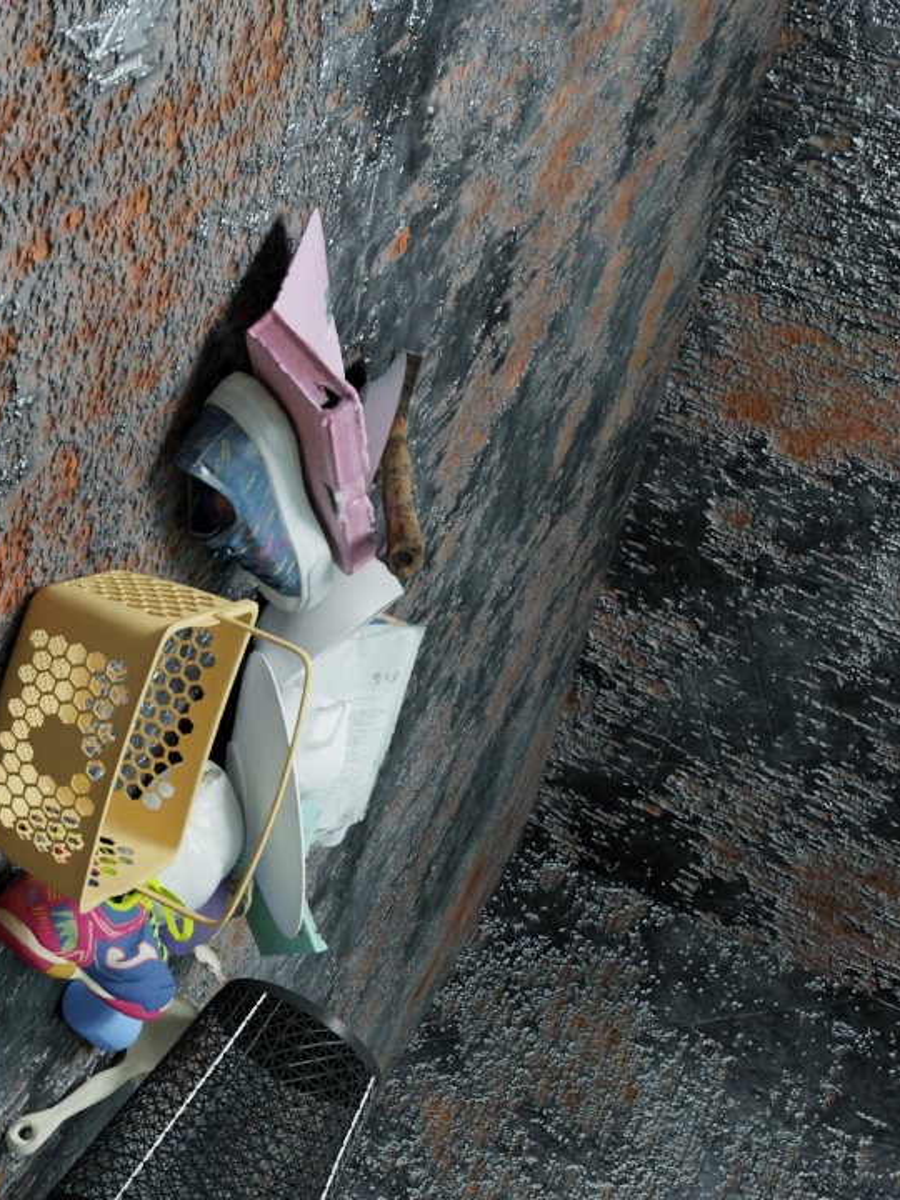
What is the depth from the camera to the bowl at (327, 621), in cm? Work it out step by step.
Edges: (255, 655), (381, 561)
Physical size parallel to the image plane ≈ 12.9 cm
Apparent size = √((381 - 255)² + (655 - 561)²) = 157 px
Focal length ≈ 1530 px
Depth = focal length × physical size / apparent size = 1530 × 12.9 / 157 = 125.7 cm
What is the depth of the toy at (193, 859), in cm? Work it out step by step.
Edges: (213, 763), (168, 955)
Physical size parallel to the image plane ≈ 15.4 cm
Apparent size = √((213 - 168)² + (955 - 763)²) = 197 px
Depth = focal length × physical size / apparent size = 1530 × 15.4 / 197 = 119.6 cm
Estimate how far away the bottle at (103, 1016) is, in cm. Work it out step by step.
Edges: (62, 995), (134, 1041)
Physical size parallel to the image plane ≈ 6.9 cm
Apparent size = √((134 - 62)² + (1041 - 995)²) = 85 px
Depth = focal length × physical size / apparent size = 1530 × 6.9 / 85 = 124.2 cm
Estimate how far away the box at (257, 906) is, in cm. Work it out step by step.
Edges: (301, 802), (310, 954)
Physical size parallel to the image plane ≈ 13.7 cm
Apparent size = √((310 - 301)² + (954 - 802)²) = 152 px
Depth = focal length × physical size / apparent size = 1530 × 13.7 / 152 = 137.9 cm
